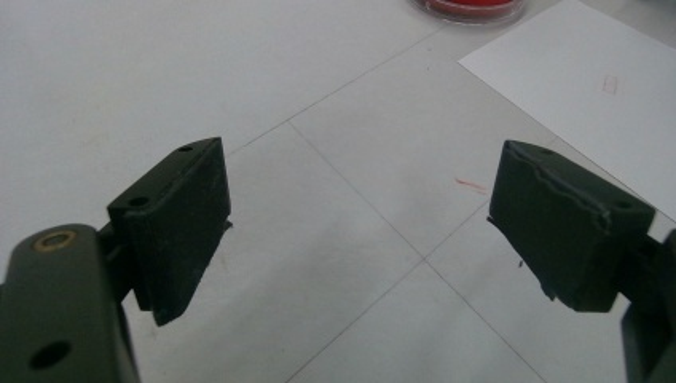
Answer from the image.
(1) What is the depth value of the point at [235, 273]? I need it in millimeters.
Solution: Its depth is about 129 millimeters.
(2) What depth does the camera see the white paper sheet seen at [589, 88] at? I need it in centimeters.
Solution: It's 17.9 centimeters away.
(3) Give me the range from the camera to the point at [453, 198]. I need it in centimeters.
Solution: Roughly 14.6 centimeters.
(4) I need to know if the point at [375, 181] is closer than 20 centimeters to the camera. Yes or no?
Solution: yes
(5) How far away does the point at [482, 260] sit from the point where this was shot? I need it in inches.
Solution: Approximately 5.2 inches.
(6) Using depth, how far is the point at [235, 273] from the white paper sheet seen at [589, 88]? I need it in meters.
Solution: approx 0.197 meters
